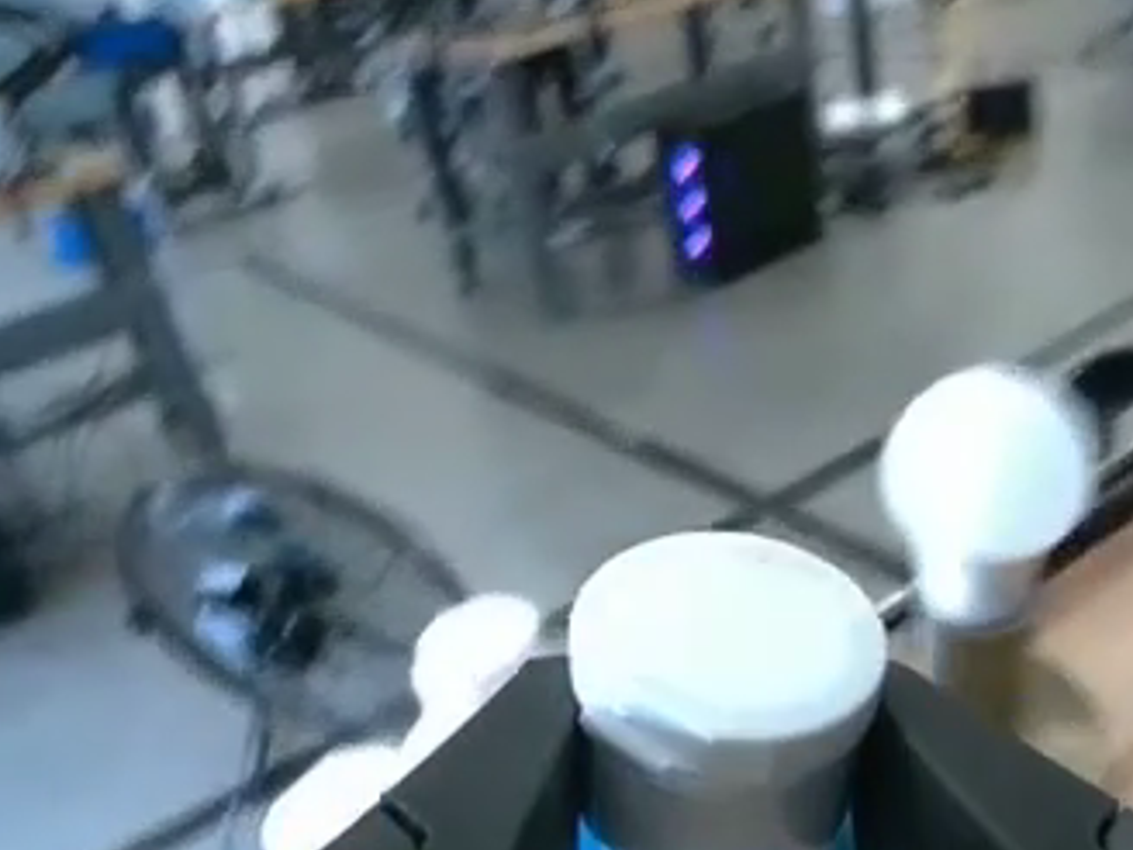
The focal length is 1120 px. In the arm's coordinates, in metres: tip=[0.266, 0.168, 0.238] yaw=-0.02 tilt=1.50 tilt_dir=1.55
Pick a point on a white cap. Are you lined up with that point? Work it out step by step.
White cap: pixel (713, 678)
Going straight down, the gripper lands at: (711, 725)
Error right in the image ≈ 0.000 m
Error up in the image ≈ -0.014 m, ignoring height (the point only appears above the landing spot because of the viewpoint)
Image right, in the arm's axes = (cos(yaw), sin(yaw)) = (cos(-0.02), sin(-0.02)) = (1.000, -0.020)
Image up, in the arm's axes = (-sin(yaw), cos(yaw)) = (0.020, 1.000)
Move = error right × image right + error up × image up = 0.000 × (1.000, -0.020) + (-0.014) × (0.020, 1.000) = (0.000, -0.014) m
New position = tip + move = (0.266, 0.168) + (0.000, -0.014) = (0.266, 0.154) m
Length of the move = √(0.000² + (-0.014)²) = 0.014 m
Lined up (within 0.02 m)? 0.014 < 0.02, so yes
